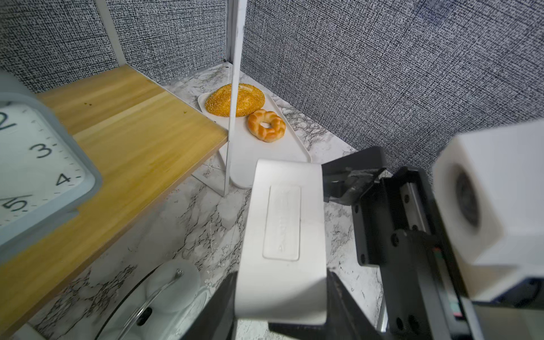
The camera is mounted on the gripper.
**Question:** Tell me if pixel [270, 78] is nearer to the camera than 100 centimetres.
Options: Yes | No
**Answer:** Yes

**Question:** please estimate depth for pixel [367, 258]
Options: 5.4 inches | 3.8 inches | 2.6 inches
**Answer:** 5.4 inches

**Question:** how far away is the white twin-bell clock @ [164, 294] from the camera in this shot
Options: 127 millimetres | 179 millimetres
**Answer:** 179 millimetres

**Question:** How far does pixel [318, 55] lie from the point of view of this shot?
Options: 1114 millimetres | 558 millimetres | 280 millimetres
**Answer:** 558 millimetres

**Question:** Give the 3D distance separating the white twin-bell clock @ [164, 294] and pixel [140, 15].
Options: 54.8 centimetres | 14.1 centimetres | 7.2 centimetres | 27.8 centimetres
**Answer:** 54.8 centimetres

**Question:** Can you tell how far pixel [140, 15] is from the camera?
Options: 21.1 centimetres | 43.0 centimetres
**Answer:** 43.0 centimetres

